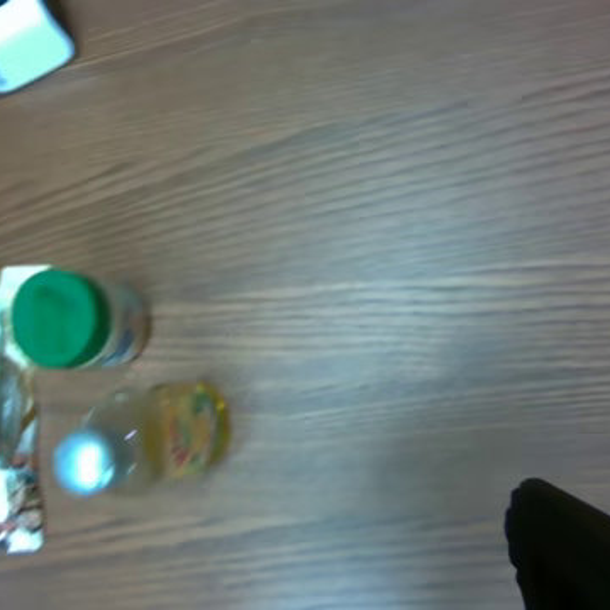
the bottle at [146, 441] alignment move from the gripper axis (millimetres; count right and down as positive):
(-53, 113)
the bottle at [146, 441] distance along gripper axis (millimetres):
158
